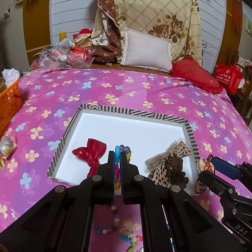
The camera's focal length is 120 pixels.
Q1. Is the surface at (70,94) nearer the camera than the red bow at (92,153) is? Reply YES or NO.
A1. NO

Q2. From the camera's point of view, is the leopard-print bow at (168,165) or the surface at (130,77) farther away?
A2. surface at (130,77)

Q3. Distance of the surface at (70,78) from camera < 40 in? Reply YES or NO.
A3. YES

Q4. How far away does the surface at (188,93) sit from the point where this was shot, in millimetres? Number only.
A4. 554

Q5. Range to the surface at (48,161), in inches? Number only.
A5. 9.2

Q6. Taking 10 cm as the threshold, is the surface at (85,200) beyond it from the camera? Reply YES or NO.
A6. NO

